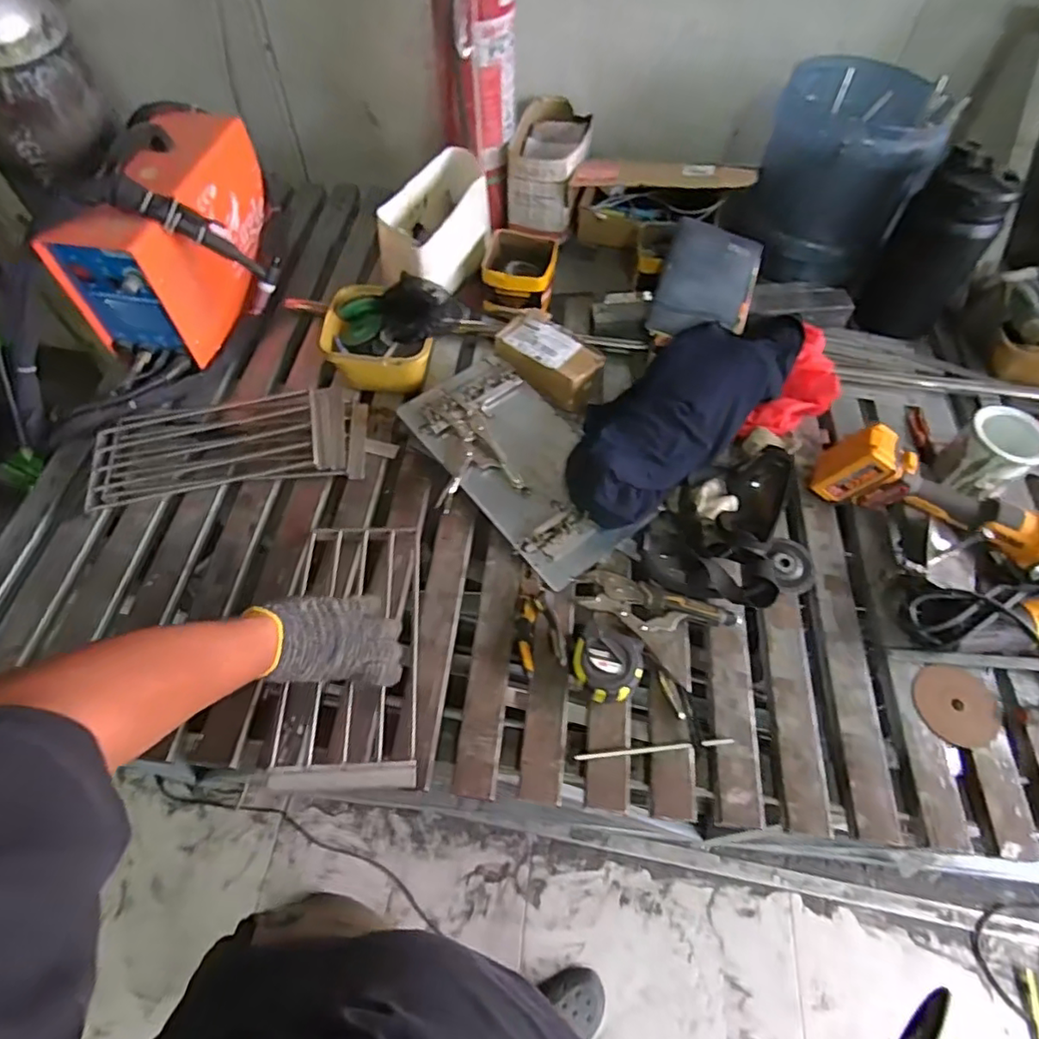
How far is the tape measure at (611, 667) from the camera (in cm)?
73.8
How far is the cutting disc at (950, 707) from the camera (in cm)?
73.9
